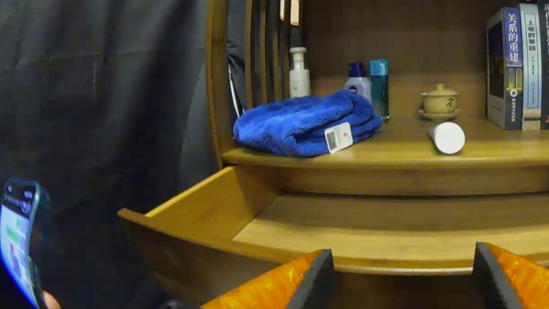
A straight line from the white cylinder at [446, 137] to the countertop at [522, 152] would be ten centimetres long.
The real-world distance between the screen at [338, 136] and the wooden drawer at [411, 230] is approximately seventeen centimetres.
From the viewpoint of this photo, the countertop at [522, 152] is twenty-six centimetres away.
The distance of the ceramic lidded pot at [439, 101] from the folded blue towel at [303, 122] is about thirty-two centimetres.
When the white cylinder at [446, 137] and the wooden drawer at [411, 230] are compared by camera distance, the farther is the wooden drawer.
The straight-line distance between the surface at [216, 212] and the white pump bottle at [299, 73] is thirty-six centimetres.
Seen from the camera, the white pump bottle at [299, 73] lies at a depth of sixty centimetres.
